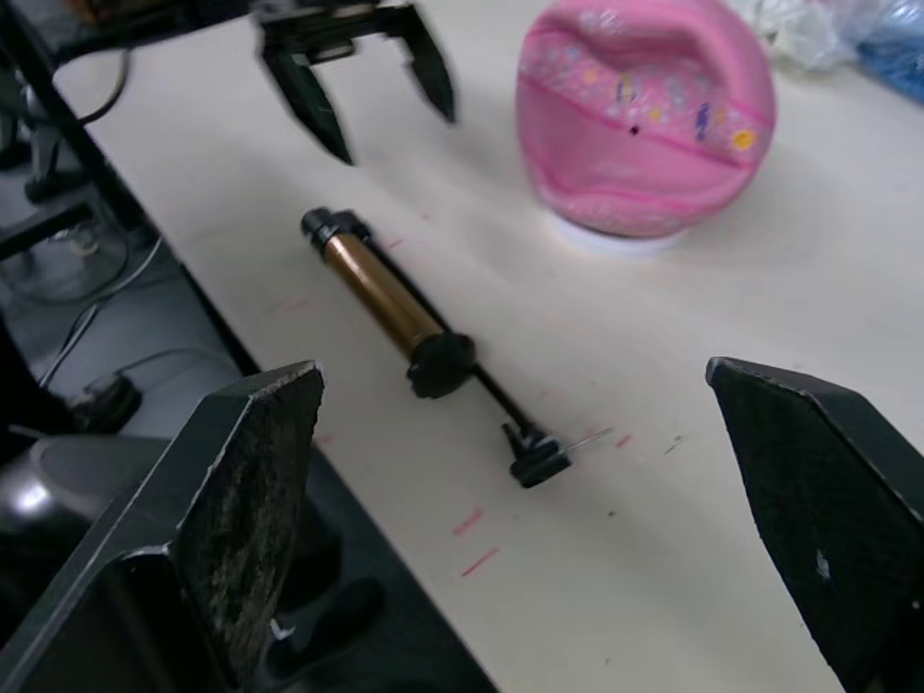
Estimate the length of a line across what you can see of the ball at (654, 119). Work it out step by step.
True size: about 16.7 cm
Edges: (516, 119), (776, 119)
Size in pixels = 776 - 516 = 260 px
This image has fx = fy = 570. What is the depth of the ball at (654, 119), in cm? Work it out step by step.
Distance = focal length * true size / size in pixels = 570 * 16.7 / 260 = 36.6 cm
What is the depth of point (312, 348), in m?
0.377
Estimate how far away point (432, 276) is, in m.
0.413
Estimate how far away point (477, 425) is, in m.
0.333
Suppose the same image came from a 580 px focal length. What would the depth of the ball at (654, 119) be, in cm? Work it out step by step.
Distance = focal length * true size / size in pixels = 580 * 16.7 / 260 = 37.3 cm
